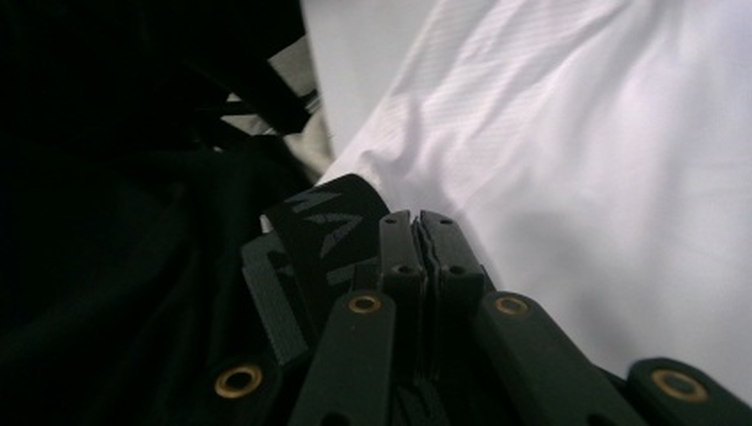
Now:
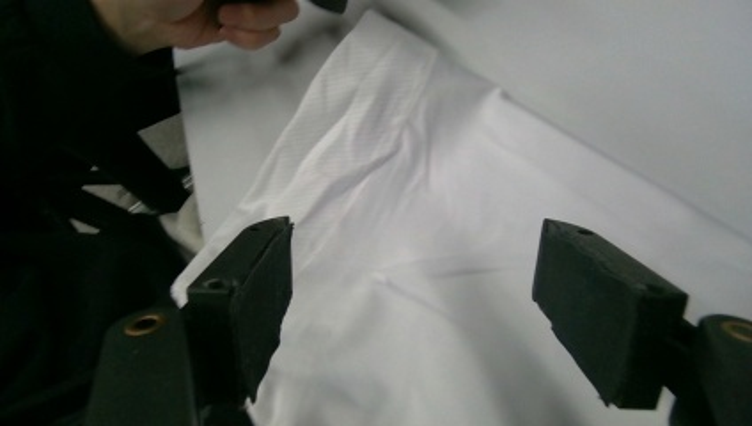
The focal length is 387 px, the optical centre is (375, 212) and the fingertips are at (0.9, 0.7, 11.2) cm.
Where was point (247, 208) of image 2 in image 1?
[389, 110]
